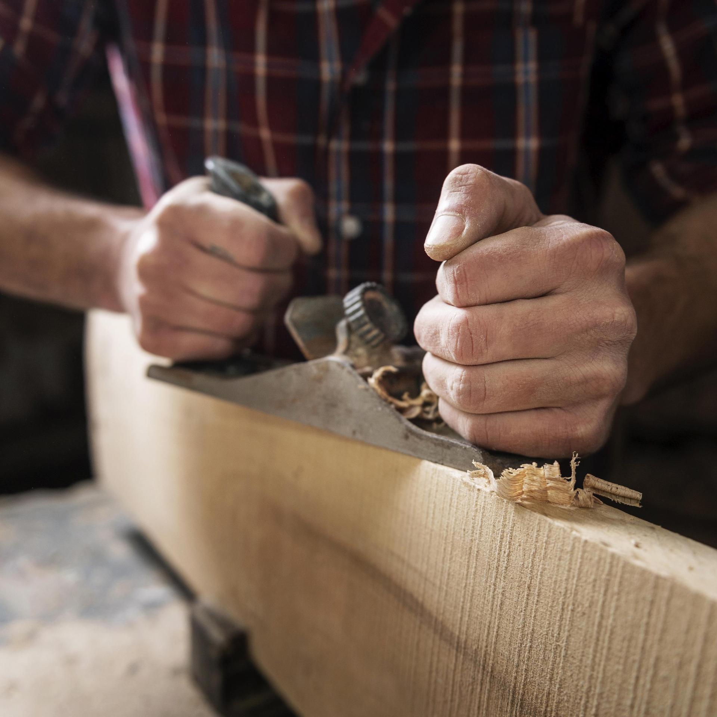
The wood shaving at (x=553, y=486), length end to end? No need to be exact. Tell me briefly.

Looks like 2 inches.

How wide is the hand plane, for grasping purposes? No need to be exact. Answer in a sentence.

I'd put it at 3 inches.

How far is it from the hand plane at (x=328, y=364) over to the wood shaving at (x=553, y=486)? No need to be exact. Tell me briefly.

approx 5 inches

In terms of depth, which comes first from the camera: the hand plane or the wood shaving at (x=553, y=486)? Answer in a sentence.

The wood shaving is the nearer one.

